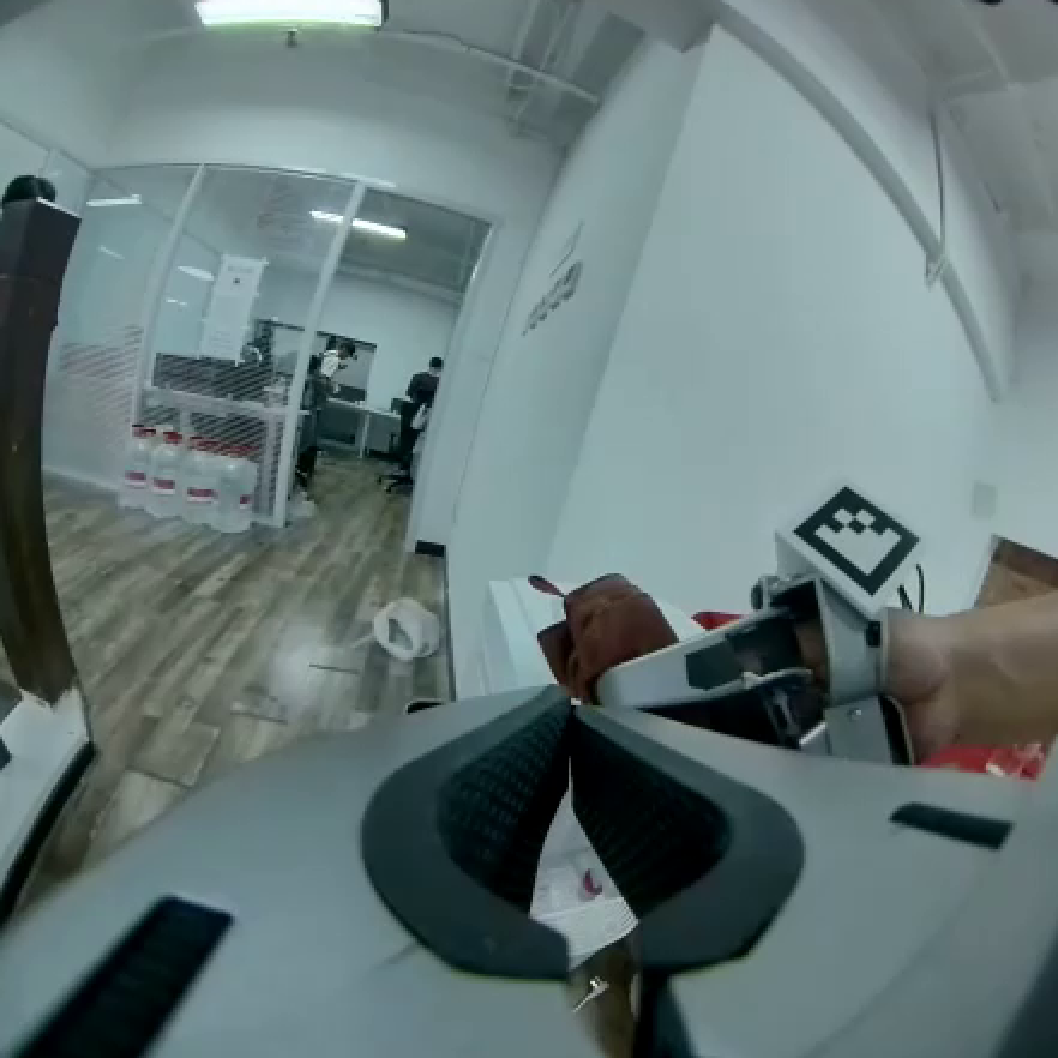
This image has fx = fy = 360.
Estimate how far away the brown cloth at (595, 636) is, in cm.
22.2
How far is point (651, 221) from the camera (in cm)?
49.9
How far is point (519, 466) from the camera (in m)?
0.942
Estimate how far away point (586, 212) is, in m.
0.899
